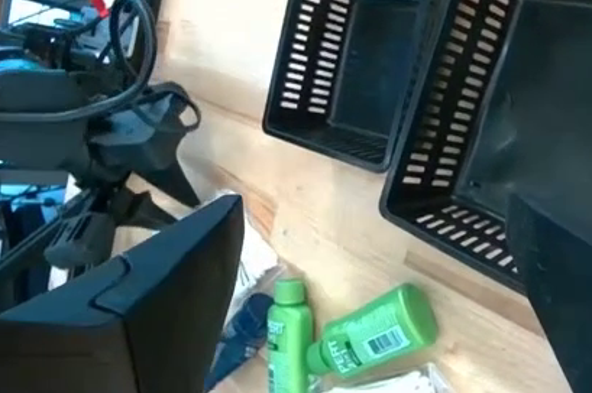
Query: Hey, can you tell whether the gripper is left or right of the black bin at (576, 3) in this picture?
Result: left
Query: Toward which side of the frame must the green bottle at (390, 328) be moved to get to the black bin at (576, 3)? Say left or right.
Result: right
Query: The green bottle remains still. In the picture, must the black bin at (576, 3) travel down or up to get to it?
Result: down
